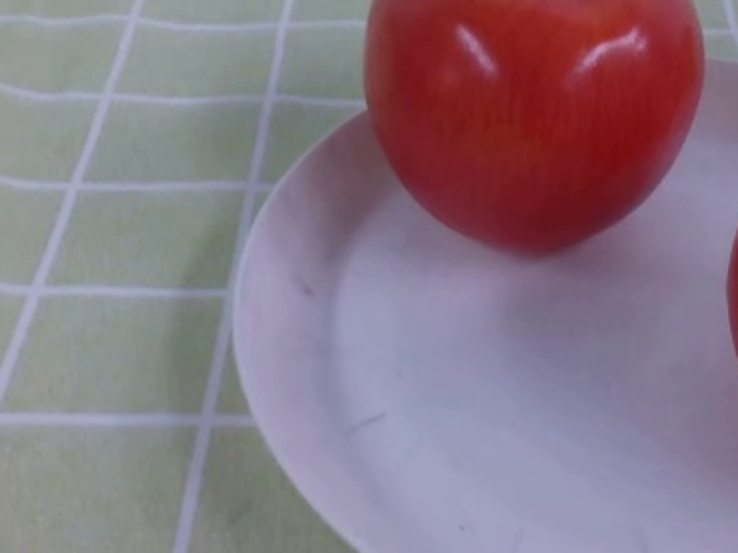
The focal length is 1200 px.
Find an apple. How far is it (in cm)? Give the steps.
Pixel: (534, 74)
Edges: (369, 20), (690, 126)
Size in pixels = √((690 - 369)² + (126 - 20)²) = 338 px
Real size ≈ 7.8 cm
Distance from the camera = focal length · real size / size in pixels = 1200 · 7.8 / 338 = 27.7 cm
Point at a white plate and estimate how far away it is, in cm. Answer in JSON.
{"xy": [470, 468], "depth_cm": 25.6}
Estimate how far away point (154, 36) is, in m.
0.385
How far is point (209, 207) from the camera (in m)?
0.323
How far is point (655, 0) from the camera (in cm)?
26.4
